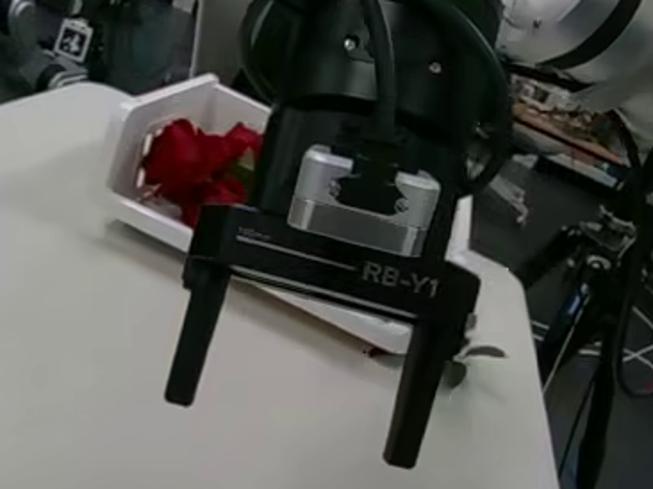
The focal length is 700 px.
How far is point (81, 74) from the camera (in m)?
2.294
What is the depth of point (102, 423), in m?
0.484
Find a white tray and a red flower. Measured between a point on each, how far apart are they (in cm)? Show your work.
White tray: pixel (132, 127), depth ≈ 69.6 cm
Red flower: pixel (186, 166), depth ≈ 71.3 cm
Difference in the image plane ≈ 6.3 cm
Depth difference = 71.3 - 69.6 = 1.7 cm
Straight-line distance = √(difference in the image plane² + depth difference²) = √(6.3² + 1.7²) = 6.5 cm
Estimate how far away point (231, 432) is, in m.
0.524
